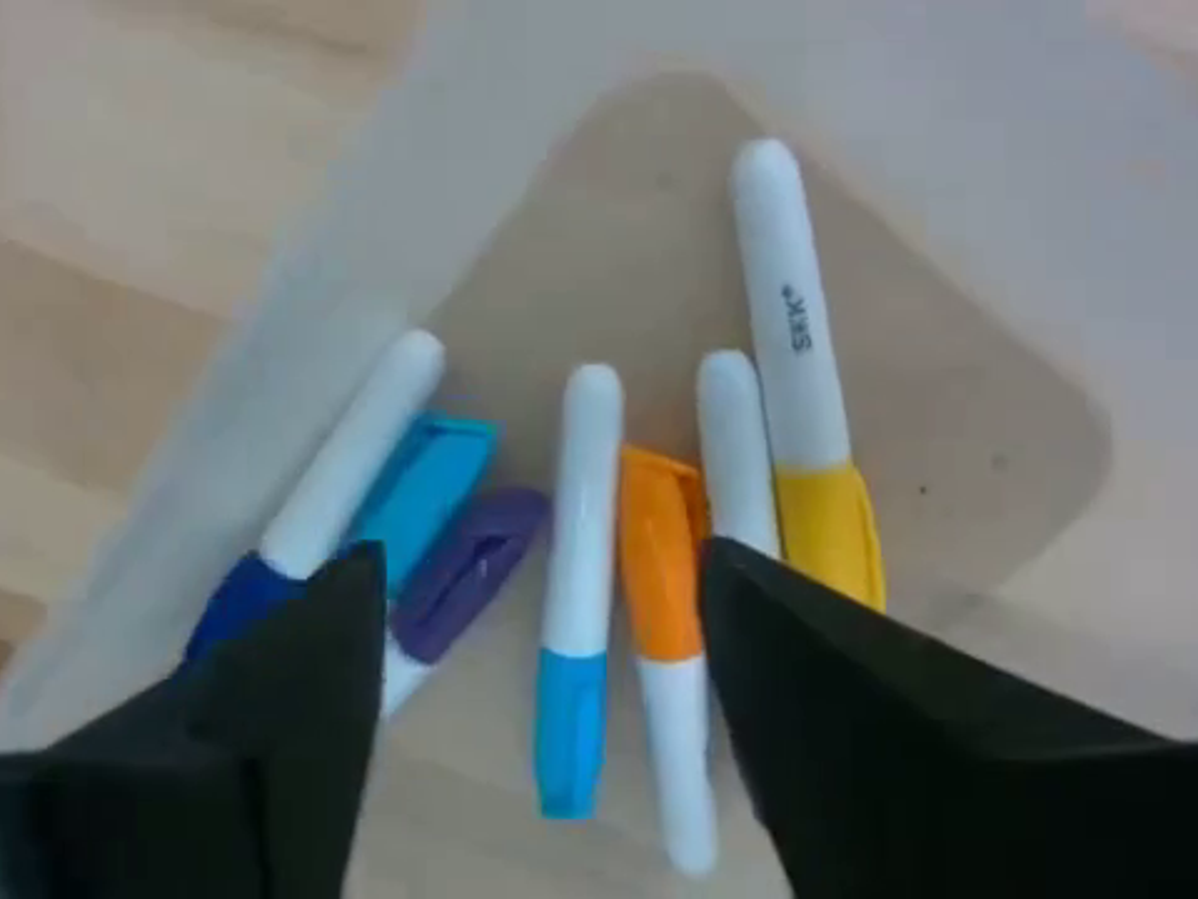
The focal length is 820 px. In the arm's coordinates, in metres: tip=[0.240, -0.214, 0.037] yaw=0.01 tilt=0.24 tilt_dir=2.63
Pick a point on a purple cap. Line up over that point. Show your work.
Purple cap: at (482, 545)
Spot straight below the gripper: (580, 511)
Gap right in the image ≈ -0.016 m
Gap up in the image ≈ -0.007 m
Image right, in the arm's axes = (cos(yaw), sin(yaw)) = (cos(0.01), sin(0.01)) = (1.000, 0.010)
Image up, in the arm's axes = (-sin(yaw), cos(yaw)) = (-0.010, 1.000)
Move = gap right × image right + gap up × image up = -0.016 × (1.000, 0.010) + (-0.007) × (-0.010, 1.000) = (-0.016, -0.007) m
Target = tip + move = (0.240, -0.214) + (-0.016, -0.007) = (0.224, -0.221) m
Length of the move = √((-0.016)² + (-0.007)²) = 0.017 m
Lined up already (within 0.02 m)? 0.017 < 0.02, so yes
